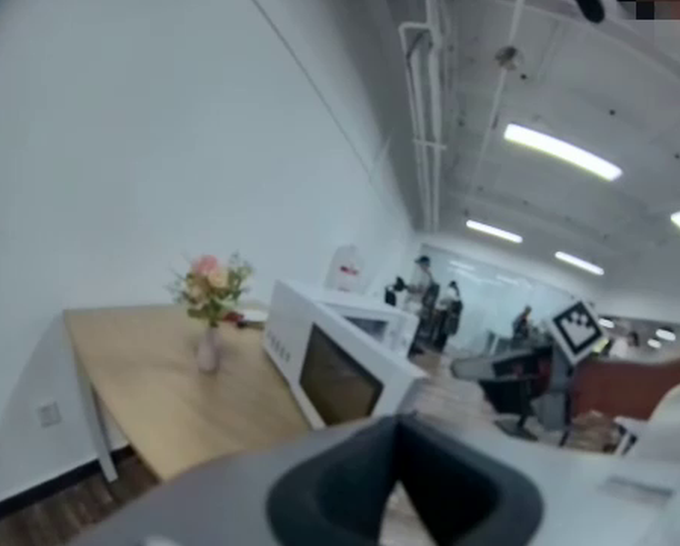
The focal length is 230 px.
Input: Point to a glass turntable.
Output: not in frame
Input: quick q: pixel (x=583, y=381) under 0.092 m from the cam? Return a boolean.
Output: false
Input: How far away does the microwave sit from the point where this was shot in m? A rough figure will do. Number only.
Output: 0.4
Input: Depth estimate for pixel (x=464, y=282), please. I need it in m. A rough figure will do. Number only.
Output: 4.8
